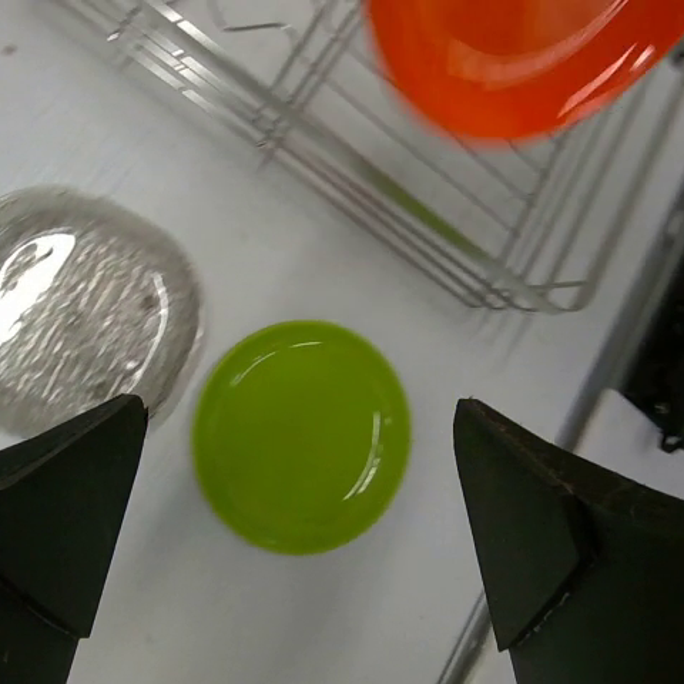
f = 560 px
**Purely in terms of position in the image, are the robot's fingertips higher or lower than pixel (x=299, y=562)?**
higher

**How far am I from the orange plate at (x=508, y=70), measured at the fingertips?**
15.9 centimeters

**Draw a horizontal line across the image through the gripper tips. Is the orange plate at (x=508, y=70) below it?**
no

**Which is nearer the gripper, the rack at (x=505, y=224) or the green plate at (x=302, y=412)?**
the green plate

